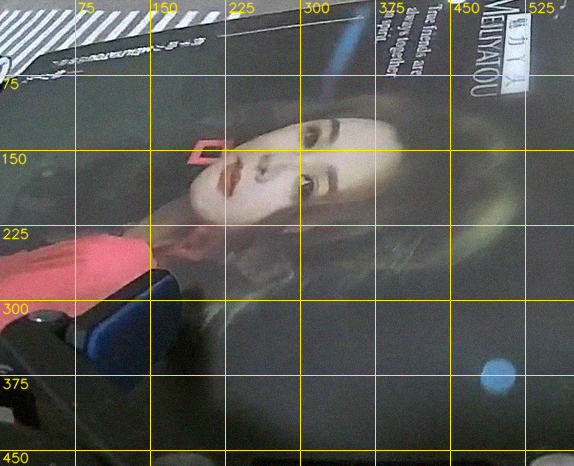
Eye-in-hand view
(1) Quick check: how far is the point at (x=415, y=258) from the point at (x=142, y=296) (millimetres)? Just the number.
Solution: 54
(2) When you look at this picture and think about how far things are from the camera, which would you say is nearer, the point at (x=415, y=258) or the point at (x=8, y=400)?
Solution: point at (x=8, y=400)
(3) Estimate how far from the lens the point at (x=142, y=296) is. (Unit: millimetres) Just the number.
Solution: 117
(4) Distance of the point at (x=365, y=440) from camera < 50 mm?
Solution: No.
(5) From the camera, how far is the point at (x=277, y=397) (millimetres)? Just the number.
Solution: 124
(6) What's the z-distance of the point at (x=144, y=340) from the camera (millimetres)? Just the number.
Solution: 113
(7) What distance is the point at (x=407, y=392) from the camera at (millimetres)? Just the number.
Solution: 114
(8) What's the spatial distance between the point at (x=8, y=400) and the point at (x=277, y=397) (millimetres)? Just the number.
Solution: 55
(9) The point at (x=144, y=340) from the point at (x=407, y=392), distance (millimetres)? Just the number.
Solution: 48
